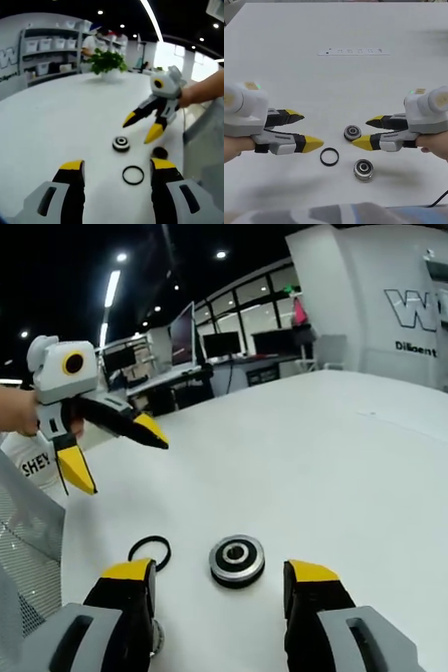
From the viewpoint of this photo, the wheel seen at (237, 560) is 5.4 in away.
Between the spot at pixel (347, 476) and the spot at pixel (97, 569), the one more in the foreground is the spot at pixel (97, 569).
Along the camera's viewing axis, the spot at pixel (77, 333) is 128.1 in out.
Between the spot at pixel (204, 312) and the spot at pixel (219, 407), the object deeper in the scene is the spot at pixel (204, 312).
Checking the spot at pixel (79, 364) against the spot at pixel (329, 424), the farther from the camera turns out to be the spot at pixel (329, 424).
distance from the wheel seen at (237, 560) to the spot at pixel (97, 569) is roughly 5.6 in
